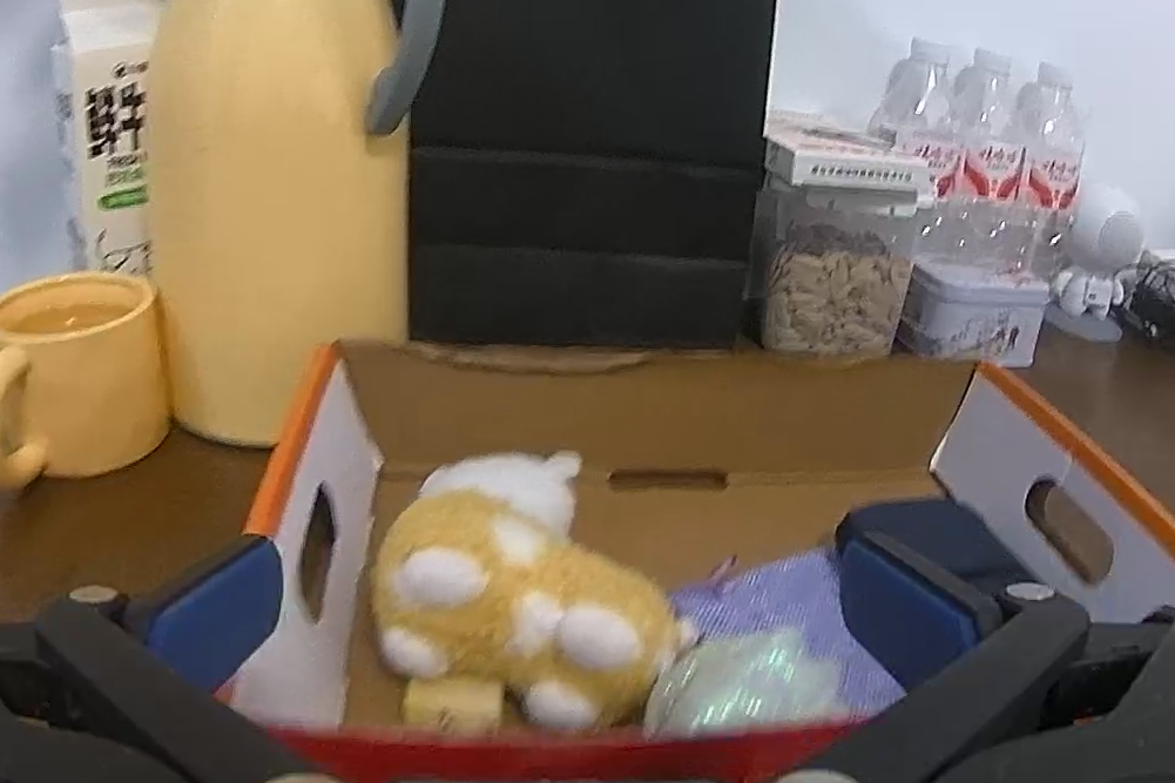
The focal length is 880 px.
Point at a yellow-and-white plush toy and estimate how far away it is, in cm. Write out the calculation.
Pixel: (522, 599)
Edges: (370, 596), (661, 590)
Size in the image = √((661 − 370)² + (596 − 590)²) = 291 px
Real size ≈ 9.3 cm
Depth = focal length × real size ÷ size in the image = 880 × 9.3 ÷ 291 = 28.1 cm
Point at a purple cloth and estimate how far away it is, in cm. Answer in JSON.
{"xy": [787, 587], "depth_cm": 33.5}
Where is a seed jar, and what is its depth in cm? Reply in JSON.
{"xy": [834, 282], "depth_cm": 56.7}
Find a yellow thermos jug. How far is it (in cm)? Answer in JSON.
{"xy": [276, 153], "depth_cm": 38.0}
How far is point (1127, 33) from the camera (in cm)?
64.4
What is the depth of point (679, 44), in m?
0.519
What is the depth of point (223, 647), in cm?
11.6
